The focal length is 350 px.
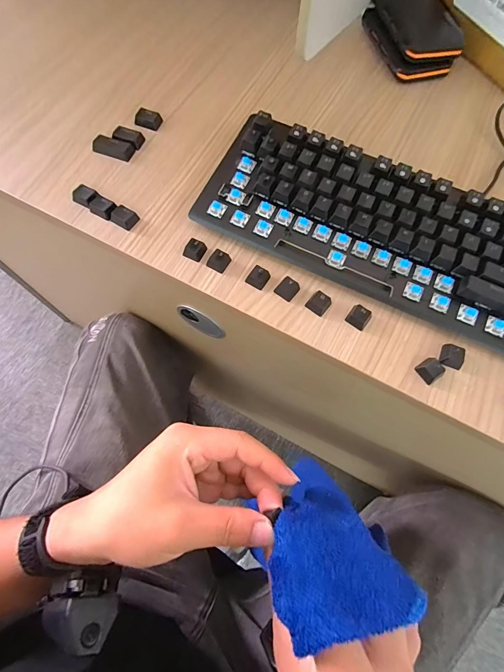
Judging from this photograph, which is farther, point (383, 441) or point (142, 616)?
point (383, 441)

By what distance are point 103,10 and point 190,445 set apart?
0.559 m

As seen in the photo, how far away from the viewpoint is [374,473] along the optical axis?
0.735 metres

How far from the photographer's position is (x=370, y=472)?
74.2 centimetres

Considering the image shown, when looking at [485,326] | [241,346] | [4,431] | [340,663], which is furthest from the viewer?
[4,431]

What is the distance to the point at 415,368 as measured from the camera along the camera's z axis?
28.9 centimetres

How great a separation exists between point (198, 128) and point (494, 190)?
12.44 inches

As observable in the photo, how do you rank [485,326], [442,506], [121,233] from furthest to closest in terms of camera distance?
[442,506] → [121,233] → [485,326]

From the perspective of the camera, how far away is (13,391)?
100.7 centimetres

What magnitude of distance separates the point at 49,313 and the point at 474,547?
45.53 inches

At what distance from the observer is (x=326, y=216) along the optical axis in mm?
310

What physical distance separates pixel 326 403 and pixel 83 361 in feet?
1.676

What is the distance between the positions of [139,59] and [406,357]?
1.484 ft

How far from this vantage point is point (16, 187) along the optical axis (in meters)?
0.347

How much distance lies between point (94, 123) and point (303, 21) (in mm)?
239

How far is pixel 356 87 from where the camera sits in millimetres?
409

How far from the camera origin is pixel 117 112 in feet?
1.276

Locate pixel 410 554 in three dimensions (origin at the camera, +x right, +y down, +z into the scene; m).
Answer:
(0.201, 0.277, 0.441)

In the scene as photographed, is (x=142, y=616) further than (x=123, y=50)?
No

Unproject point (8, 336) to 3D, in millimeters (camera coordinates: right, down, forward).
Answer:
(-741, 1, 1061)

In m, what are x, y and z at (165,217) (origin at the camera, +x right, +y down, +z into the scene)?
(-0.084, -0.115, 0.339)

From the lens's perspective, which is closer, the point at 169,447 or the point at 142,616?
the point at 169,447

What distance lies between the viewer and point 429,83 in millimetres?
411
